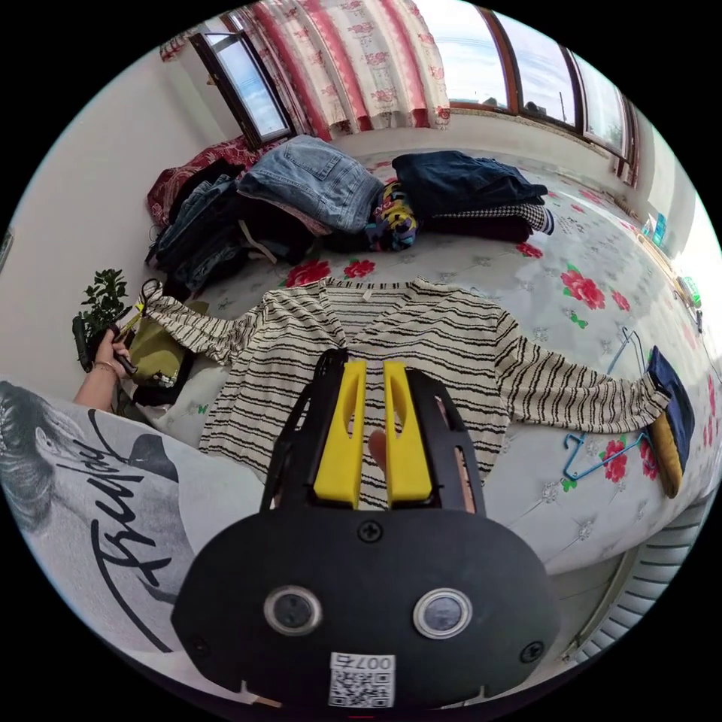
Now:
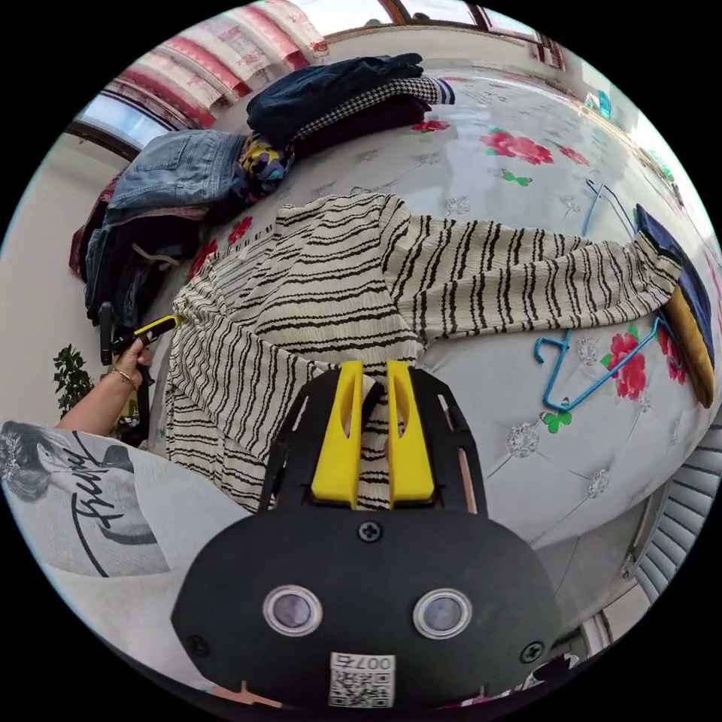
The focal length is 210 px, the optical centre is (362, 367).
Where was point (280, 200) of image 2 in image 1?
[405, 263]
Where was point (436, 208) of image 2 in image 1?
[528, 331]
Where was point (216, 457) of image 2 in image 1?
hidden
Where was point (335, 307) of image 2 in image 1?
[458, 376]
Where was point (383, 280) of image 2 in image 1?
[494, 372]
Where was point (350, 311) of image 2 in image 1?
[468, 383]
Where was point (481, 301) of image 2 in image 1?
[544, 404]
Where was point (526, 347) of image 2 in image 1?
[560, 437]
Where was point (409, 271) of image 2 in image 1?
[510, 372]
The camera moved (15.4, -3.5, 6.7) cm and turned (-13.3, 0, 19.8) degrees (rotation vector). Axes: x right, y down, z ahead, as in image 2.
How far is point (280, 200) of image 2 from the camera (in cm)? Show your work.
Same point in image 1: (405, 263)
Lens distortion: too large to triangulate
Depth ≈ 31.4 cm
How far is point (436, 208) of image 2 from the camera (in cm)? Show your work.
Same point in image 1: (528, 331)
Lens distortion: too large to triangulate
Depth ≈ 20.4 cm
